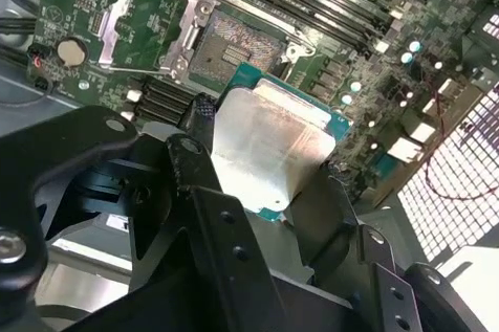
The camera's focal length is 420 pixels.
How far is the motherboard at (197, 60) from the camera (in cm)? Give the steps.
True span ≈ 31.7 cm
Edges: (31, 60), (461, 60)
Span in pixels = 461 - 31 = 430 px
Distance = focal length × true span / span in pixels = 420 × 31.7 / 430 = 31.0 cm
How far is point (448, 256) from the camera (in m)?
0.260
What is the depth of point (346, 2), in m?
0.287
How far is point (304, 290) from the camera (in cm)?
8.8
